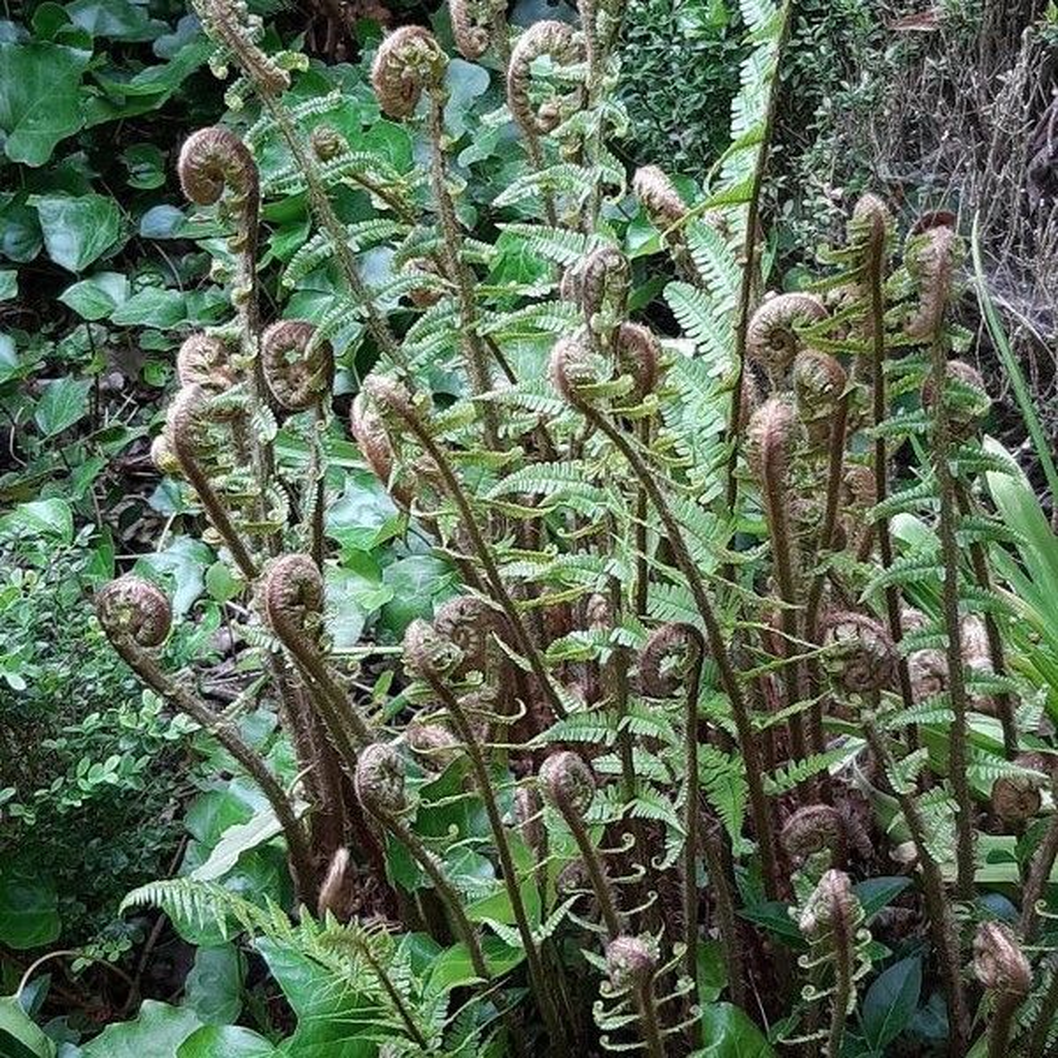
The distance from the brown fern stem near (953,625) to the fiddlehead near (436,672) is 0.24 m.
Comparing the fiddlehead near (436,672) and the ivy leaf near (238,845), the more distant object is the ivy leaf.
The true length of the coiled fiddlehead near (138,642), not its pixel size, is 0.18 m.
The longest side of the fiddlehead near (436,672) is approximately 0.20 m.
